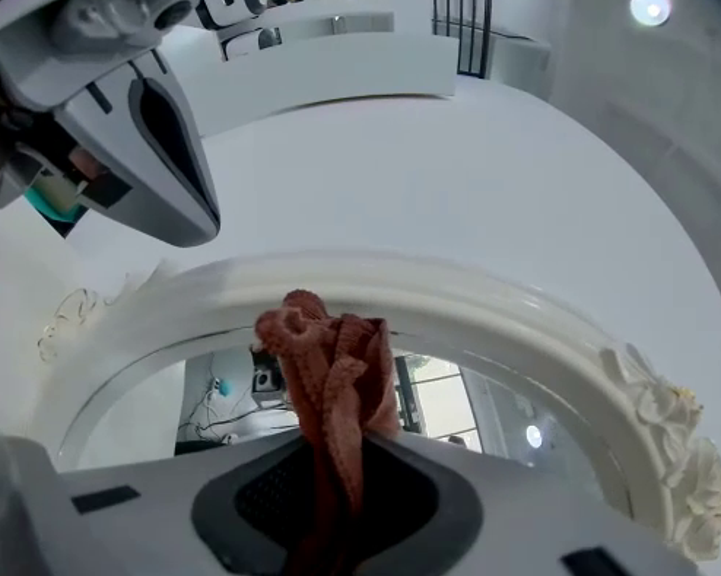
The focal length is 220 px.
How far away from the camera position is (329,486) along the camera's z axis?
7.0cm

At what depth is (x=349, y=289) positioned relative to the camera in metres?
0.13

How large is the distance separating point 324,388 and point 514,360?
0.373 ft

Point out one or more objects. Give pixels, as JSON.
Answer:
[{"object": "cloth", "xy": [332, 372]}]

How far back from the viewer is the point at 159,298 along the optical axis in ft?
0.44

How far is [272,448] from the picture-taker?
0.07 meters

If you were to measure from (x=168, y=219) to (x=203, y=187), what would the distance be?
0.03 meters

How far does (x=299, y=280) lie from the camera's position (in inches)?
5.33

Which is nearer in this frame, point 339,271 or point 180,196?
point 180,196

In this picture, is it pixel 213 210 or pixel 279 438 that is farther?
pixel 213 210

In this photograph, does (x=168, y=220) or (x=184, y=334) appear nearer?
(x=168, y=220)

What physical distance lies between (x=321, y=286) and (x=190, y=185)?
0.09 metres

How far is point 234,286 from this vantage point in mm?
139

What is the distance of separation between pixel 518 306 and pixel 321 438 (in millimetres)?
128

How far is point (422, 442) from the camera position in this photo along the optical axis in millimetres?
74

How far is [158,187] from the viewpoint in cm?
6.7

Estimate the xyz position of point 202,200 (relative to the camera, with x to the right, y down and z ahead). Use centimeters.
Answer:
(-8.4, -4.9, 10.0)

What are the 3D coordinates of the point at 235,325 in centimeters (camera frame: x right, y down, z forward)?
(-8.9, 2.6, 14.1)
